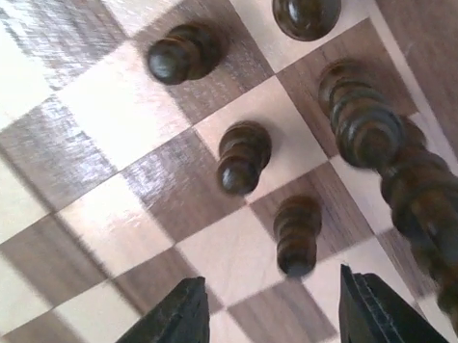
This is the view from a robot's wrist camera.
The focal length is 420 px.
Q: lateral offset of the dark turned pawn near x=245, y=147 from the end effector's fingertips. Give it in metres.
0.010 m left, approximately.
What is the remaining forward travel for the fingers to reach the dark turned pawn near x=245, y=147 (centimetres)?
Looks like 2.7 cm.
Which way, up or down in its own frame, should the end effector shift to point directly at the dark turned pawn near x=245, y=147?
It's up in the gripper's frame.
